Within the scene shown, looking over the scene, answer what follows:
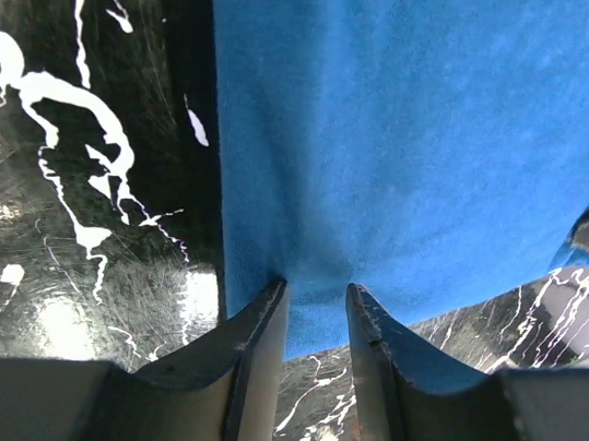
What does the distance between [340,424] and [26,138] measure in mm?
225

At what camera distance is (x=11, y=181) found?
97mm

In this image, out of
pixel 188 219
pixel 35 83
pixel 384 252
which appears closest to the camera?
pixel 35 83

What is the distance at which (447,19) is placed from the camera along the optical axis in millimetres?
114

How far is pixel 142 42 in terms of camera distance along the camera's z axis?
0.09m

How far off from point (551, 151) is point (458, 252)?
56 millimetres

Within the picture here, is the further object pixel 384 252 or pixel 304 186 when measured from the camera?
pixel 384 252

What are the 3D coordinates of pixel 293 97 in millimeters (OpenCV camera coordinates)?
(0, -31, 110)

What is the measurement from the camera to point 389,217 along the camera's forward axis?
150 millimetres

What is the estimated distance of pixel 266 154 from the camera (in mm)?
117

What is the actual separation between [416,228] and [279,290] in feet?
0.20

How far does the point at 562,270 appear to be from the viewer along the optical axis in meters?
0.25

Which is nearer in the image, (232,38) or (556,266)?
(232,38)

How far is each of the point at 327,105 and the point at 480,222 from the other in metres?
0.10

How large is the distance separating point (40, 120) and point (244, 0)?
0.05 m

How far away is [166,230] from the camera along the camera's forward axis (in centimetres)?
12.1

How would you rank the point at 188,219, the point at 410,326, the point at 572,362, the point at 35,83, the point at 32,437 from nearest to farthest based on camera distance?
the point at 32,437 < the point at 35,83 < the point at 188,219 < the point at 410,326 < the point at 572,362

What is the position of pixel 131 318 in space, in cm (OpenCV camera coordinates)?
(-5.1, 3.0, 13.4)

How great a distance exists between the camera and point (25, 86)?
0.09 m

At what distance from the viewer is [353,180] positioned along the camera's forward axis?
0.13m

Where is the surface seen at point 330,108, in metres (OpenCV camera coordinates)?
(0.010, -0.030, 0.116)

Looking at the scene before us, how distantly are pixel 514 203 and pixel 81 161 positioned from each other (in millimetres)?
163

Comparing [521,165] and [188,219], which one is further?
[521,165]
